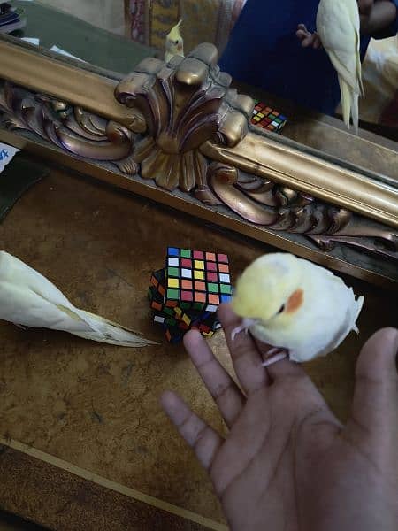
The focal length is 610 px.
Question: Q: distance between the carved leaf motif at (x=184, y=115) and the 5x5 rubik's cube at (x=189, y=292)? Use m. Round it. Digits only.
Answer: 0.19

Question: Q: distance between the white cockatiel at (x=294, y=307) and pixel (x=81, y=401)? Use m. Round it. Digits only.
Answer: 0.23

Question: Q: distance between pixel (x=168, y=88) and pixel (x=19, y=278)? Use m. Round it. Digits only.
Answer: 0.24

